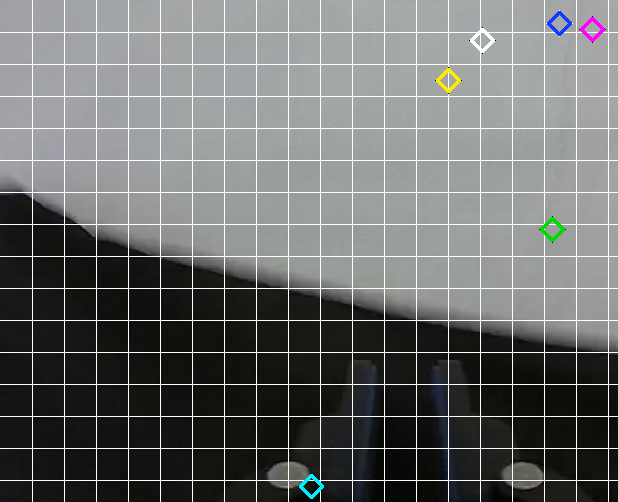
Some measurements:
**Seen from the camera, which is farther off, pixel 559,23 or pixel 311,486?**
pixel 559,23

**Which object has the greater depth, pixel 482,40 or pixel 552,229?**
pixel 482,40

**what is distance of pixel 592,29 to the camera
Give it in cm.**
20

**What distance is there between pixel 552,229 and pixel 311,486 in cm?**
14

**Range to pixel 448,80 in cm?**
22

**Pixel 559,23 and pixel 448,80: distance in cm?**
7

